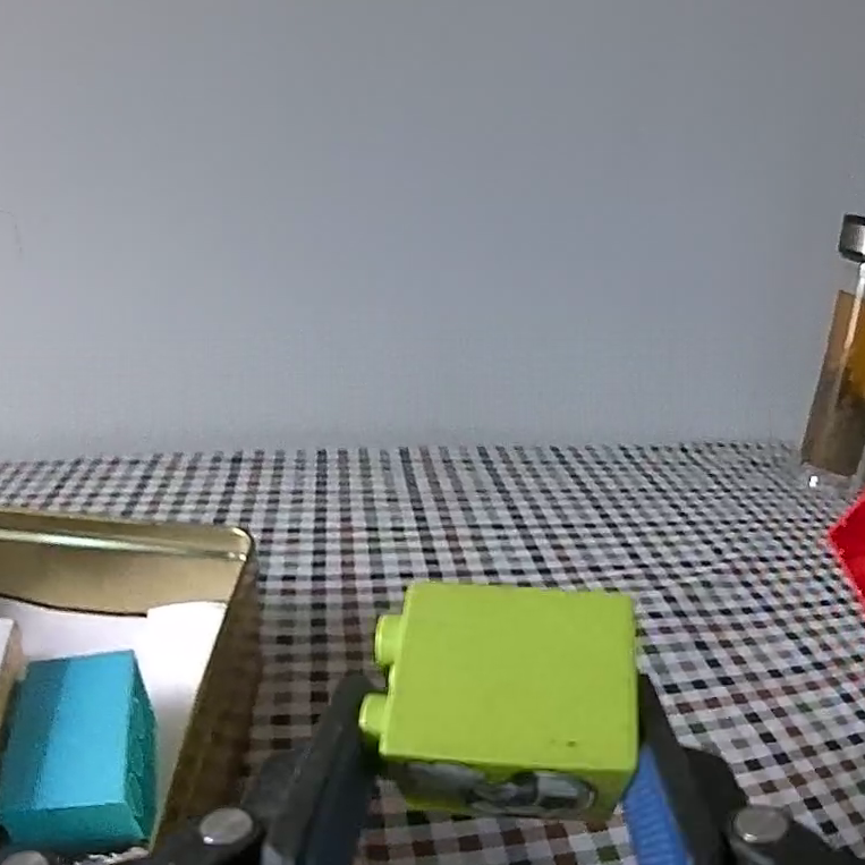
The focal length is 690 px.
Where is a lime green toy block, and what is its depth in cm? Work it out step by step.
Location: (509, 707)
Endpoints: (379, 693), (637, 709)
Span in pixels = sqrt((637 - 379)^2 + (709 - 693)^2) = 258 px
Actual span: about 3.9 cm
Depth = focal length * actual span / span in pixels = 690 * 3.9 / 258 = 10.4 cm
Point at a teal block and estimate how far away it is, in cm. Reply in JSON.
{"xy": [74, 780], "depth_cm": 14.5}
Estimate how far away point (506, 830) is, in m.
0.201
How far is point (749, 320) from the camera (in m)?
0.525
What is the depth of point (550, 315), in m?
0.478
